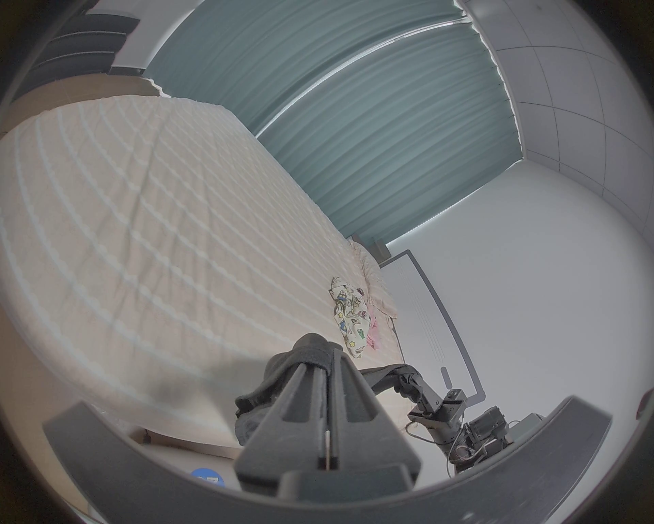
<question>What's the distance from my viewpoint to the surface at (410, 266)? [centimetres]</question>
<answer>Close to 163 cm.</answer>
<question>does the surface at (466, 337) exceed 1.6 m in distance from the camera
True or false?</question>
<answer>false</answer>
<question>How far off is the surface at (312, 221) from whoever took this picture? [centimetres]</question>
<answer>113 cm.</answer>
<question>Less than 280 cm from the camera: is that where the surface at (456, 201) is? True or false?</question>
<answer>true</answer>
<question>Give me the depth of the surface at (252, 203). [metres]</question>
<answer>Looks like 0.65 m.</answer>
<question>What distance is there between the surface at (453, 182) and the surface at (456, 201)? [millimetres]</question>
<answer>Roughly 253 mm.</answer>
